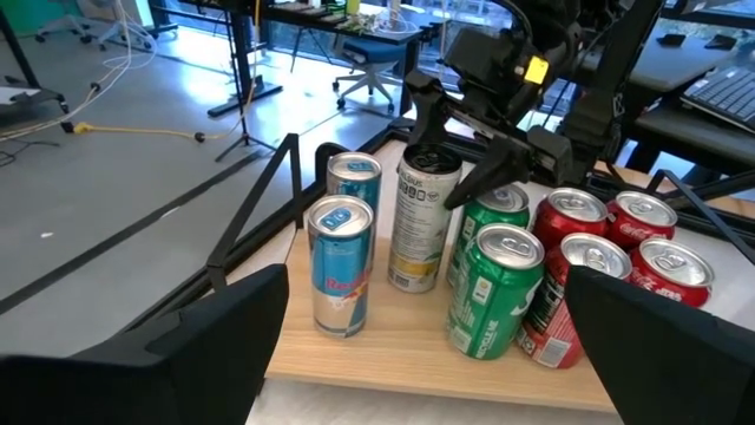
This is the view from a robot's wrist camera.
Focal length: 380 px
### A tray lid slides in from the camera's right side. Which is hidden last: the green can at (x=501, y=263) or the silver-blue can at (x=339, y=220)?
The silver-blue can.

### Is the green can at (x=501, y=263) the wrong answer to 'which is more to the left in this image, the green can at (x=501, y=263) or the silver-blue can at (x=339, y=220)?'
Yes.

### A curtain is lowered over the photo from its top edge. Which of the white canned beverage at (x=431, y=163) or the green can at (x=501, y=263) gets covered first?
The white canned beverage.

